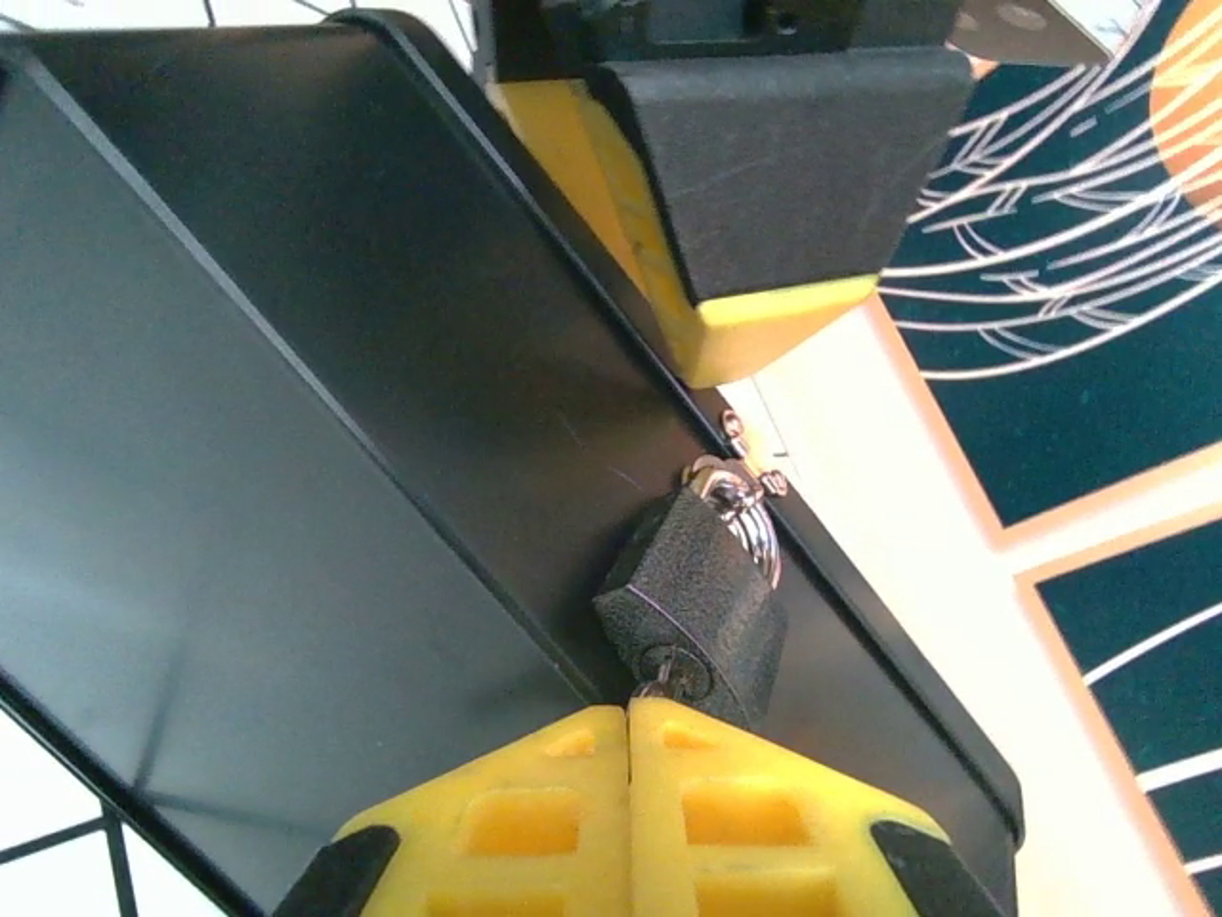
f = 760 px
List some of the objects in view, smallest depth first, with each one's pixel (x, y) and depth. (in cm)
1. black metal box: [331, 430], 9.7 cm
2. black padlock: [688, 604], 10.6 cm

